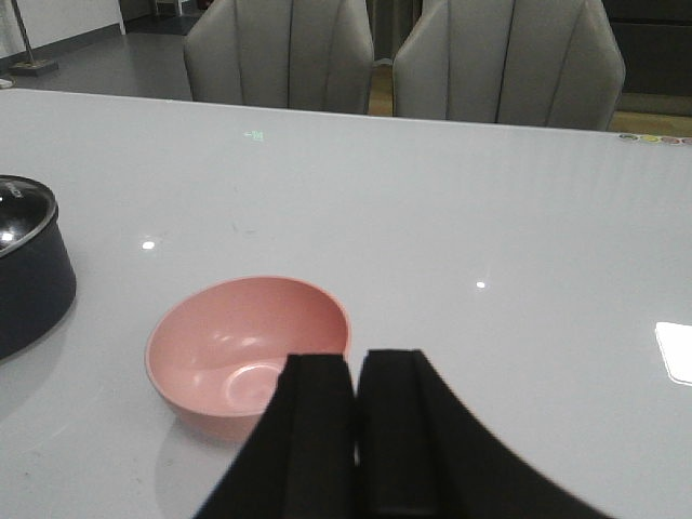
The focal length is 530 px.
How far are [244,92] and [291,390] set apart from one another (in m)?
1.32

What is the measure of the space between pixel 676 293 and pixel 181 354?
42.7 centimetres

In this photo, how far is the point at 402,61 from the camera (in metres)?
1.12

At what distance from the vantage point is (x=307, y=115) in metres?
0.88

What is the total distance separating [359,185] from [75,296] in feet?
1.12

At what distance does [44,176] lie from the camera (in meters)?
0.69

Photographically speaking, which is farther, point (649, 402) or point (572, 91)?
point (572, 91)

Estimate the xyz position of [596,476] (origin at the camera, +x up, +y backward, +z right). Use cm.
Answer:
(-14.2, -33.2, 15.7)

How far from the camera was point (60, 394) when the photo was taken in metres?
0.39

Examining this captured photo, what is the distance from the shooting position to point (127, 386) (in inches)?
15.54

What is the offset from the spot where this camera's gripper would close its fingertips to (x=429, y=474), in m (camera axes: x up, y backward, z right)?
(0.000, 0.041, 0.009)

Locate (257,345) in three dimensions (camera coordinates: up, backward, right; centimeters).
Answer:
(-7.5, -40.6, -6.5)

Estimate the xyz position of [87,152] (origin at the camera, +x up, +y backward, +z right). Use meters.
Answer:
(0.133, -0.758, -0.361)

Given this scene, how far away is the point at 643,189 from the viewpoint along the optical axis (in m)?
0.65

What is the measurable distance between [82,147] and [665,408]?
76.4cm

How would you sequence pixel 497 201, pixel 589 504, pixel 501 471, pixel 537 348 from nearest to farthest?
pixel 501 471
pixel 589 504
pixel 537 348
pixel 497 201

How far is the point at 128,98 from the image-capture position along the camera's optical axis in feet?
3.13

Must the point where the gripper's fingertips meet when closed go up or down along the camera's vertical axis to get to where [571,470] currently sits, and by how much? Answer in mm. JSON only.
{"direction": "down", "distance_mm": 108}

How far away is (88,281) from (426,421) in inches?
19.13

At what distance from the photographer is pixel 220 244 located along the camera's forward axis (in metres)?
0.55

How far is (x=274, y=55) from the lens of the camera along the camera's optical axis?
1.30 meters

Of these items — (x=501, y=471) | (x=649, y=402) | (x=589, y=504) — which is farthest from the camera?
(x=649, y=402)

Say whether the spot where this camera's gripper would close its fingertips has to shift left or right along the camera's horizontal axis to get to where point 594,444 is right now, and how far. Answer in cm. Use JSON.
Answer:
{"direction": "right", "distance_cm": 16.1}

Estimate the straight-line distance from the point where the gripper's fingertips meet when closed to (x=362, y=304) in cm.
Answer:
35.7

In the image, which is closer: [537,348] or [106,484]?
[106,484]

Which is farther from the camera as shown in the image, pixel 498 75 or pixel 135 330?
pixel 498 75
